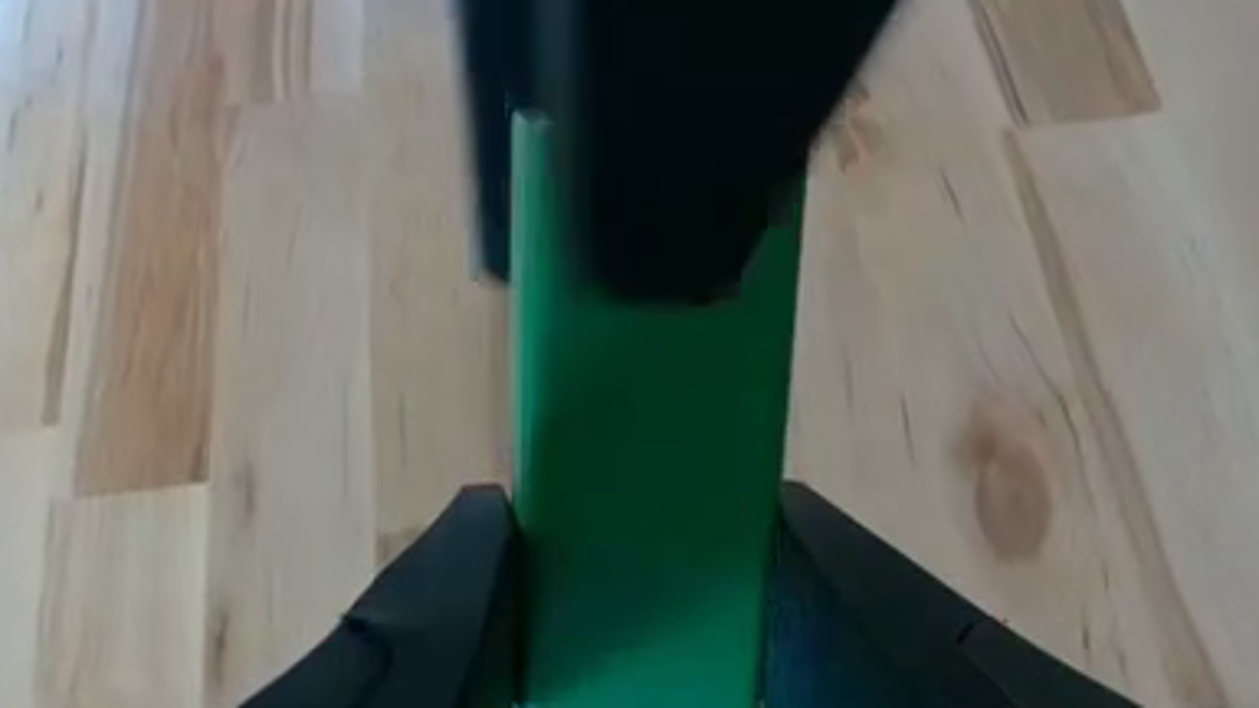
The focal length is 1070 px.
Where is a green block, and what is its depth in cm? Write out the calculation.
Position in the image: (650, 381)
Opposite edges: (516, 501), (775, 501)
Span in pixels = 775 - 516 = 259 px
Physical span ≈ 2.3 cm
Depth = focal length × physical span / span in pixels = 1070 × 2.3 / 259 = 9.5 cm
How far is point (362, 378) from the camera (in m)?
0.28
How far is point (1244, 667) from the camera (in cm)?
22.9
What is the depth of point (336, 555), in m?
0.27
